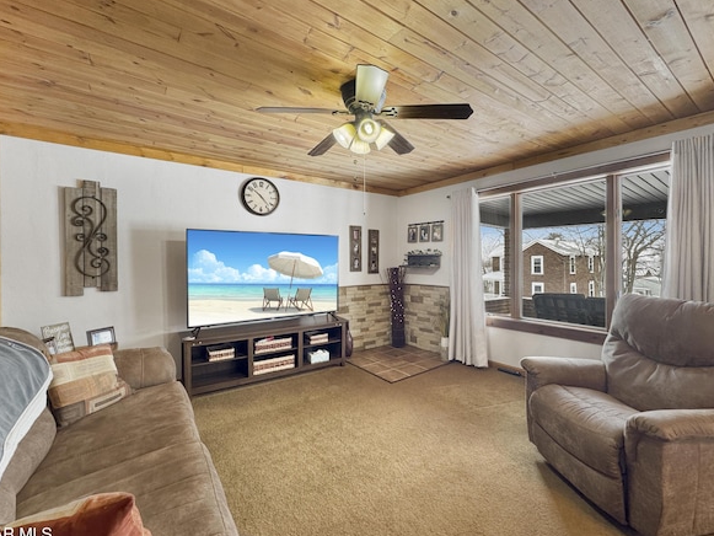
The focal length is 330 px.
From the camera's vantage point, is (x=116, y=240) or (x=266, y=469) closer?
(x=266, y=469)

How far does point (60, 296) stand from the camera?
9.40ft

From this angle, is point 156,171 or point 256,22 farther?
point 156,171

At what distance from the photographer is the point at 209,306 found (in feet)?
10.7

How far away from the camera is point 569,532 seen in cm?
156

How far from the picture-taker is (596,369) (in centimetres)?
221

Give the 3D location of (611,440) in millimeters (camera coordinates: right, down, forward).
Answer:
(1220, 827, 1574)

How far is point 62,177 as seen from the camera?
2.85 metres

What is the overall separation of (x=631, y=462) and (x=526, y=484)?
1.91ft

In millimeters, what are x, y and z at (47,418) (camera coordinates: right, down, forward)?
(-1523, 740, 1653)

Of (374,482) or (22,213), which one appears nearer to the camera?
(374,482)

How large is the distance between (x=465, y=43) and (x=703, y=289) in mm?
2444

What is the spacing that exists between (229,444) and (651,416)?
2.46 metres

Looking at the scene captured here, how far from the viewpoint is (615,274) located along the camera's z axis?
2.97 m

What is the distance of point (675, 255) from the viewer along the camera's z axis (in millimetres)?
2493

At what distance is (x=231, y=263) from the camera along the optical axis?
3.40 meters

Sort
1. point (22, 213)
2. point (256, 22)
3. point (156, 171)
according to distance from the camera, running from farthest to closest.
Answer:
1. point (156, 171)
2. point (22, 213)
3. point (256, 22)

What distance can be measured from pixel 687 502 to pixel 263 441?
7.65 ft

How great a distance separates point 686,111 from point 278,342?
3.99 m

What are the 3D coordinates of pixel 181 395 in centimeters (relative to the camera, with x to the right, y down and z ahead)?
(-110, 80, 209)

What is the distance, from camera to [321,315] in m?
4.24

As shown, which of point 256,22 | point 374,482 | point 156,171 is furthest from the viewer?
point 156,171

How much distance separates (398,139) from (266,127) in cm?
118
